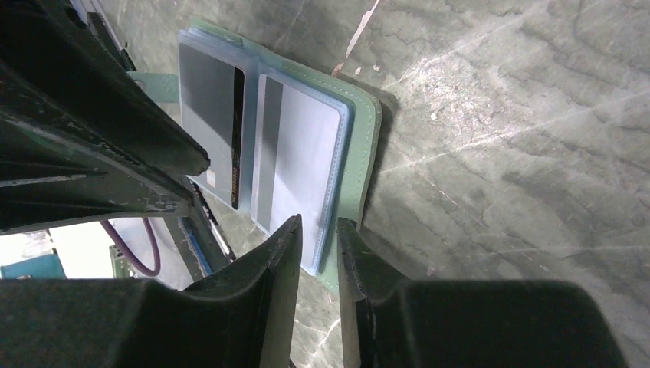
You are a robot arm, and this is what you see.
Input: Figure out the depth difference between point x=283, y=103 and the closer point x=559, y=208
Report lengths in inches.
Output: 2.4 in
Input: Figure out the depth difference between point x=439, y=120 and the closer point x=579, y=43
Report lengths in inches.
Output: 1.2 in
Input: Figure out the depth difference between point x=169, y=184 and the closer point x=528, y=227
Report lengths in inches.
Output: 1.8 in
